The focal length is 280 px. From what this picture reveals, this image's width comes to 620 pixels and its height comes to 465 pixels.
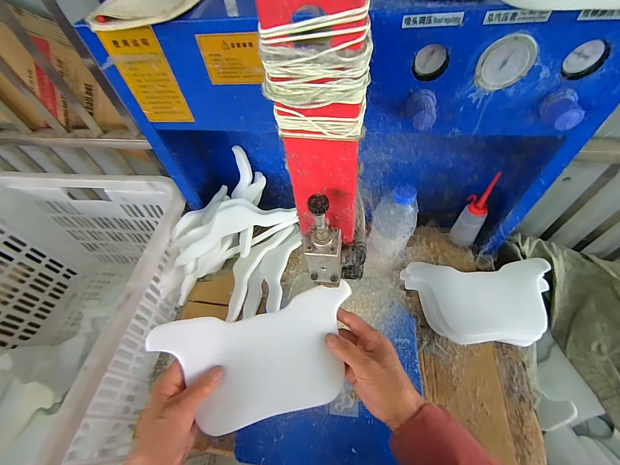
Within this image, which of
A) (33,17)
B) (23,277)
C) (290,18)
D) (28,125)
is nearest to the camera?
(290,18)

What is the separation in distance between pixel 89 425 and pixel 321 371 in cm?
56.0

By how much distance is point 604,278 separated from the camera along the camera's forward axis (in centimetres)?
66.2

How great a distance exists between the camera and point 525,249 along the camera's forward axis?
63.7cm

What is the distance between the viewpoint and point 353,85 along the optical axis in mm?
175

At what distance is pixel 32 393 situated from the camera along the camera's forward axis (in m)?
0.601

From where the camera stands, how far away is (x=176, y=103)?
0.421 metres

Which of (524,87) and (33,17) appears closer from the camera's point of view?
(524,87)

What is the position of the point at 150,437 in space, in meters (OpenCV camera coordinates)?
(-0.163, 0.210, 0.288)

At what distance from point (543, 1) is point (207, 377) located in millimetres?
541

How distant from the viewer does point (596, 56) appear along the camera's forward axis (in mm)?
313

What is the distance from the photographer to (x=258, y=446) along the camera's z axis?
0.445m

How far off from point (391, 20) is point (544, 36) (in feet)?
0.533

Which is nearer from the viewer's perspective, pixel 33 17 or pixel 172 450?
pixel 172 450

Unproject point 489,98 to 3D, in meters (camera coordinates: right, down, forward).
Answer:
(0.228, -0.170, 0.356)

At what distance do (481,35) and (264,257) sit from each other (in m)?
0.499

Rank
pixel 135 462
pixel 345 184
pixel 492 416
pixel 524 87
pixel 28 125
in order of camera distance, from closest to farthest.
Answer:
pixel 345 184 → pixel 135 462 → pixel 524 87 → pixel 492 416 → pixel 28 125

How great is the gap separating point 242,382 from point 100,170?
788mm

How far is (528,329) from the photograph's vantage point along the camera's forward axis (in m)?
0.507

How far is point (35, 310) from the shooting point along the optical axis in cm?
81.1

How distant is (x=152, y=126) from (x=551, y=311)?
921 mm

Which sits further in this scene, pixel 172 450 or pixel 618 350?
pixel 618 350

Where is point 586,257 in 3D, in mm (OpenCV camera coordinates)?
(678, 61, 690)
